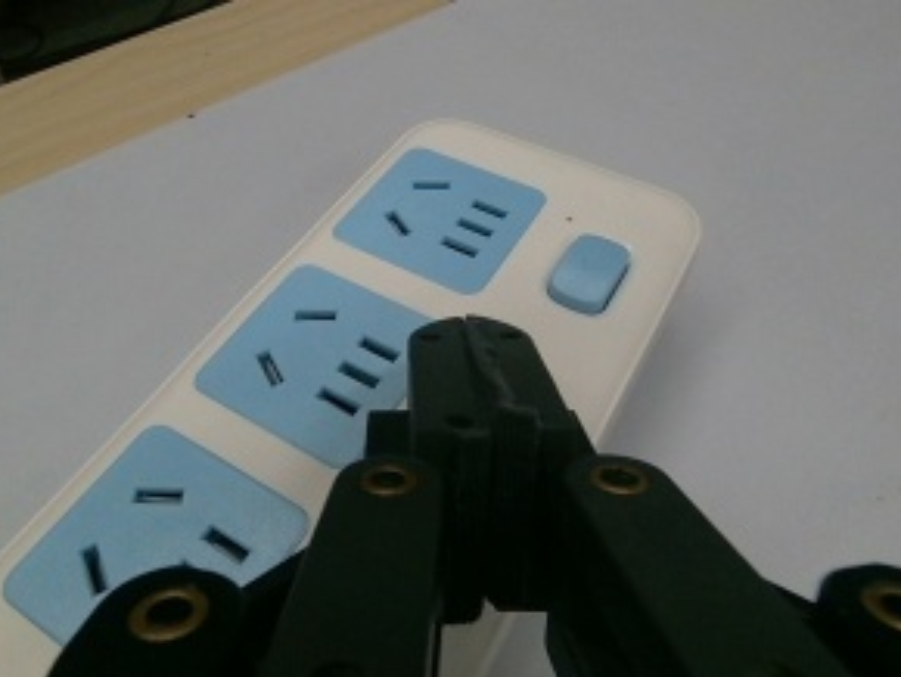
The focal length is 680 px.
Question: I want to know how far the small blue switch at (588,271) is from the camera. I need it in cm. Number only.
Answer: 13.0

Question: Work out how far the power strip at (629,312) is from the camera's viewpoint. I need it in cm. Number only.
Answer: 12.7

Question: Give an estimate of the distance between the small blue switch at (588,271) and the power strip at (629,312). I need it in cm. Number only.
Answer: 1.1

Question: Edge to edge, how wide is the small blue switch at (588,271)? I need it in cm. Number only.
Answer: 1.2

